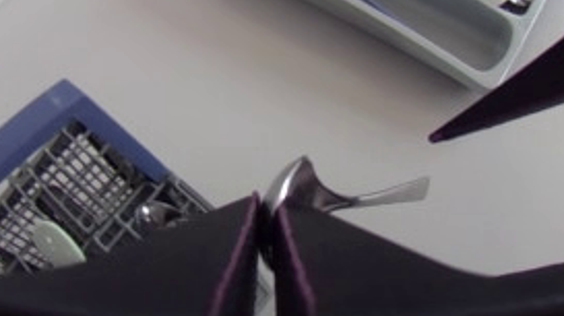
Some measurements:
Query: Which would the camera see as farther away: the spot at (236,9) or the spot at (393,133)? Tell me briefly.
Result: the spot at (236,9)
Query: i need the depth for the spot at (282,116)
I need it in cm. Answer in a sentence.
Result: Its depth is about 40.3 centimetres.
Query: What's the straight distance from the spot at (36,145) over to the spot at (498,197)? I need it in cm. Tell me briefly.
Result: Roughly 32.3 centimetres in a straight line.
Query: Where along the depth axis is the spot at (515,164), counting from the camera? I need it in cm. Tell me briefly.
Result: Roughly 35.3 centimetres from the viewpoint.
